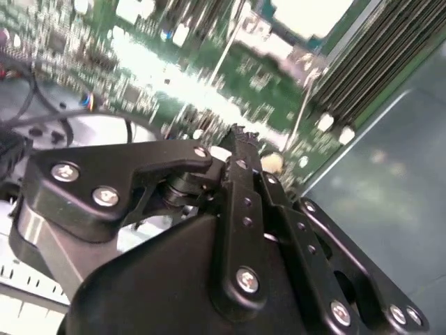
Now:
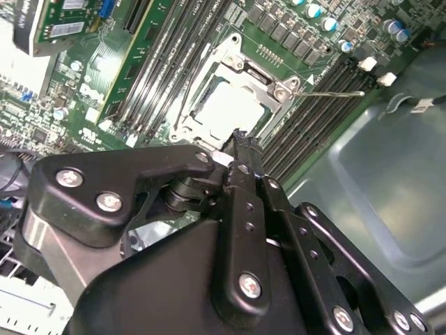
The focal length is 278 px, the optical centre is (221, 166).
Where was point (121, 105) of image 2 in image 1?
out of view
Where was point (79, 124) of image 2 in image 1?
[108, 22]
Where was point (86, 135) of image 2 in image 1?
[117, 38]
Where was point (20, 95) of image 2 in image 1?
out of view
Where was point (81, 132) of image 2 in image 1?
[111, 34]
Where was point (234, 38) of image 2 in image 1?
out of view
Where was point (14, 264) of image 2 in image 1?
hidden
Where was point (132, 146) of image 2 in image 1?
[181, 41]
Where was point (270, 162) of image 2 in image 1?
[358, 69]
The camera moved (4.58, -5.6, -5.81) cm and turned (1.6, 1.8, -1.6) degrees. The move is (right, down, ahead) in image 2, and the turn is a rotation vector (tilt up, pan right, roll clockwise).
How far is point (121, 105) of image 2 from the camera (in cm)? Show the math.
In image 1: out of view, so can't triangulate
Depth by eye ≈ 22.1 cm
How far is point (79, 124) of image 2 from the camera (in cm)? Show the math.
In image 1: (108, 22)
Lens distortion: small
Without the rotation = (108, 22) rotated by (-1.6, -1.8, 1.6) degrees = (103, 27)
Shift in y = 27 - 124 = -97 px
Pixels from centre = 27 - 166 = -139 px
Depth = (focal length × move down - pixels from centre × move ahead) / shift = (278 × (-5.6) - (-139) × (-5.81)) / (-97) = (-1556.8 - 807.59) / (-97) = -2364.39 / (-97) = 24.4 cm
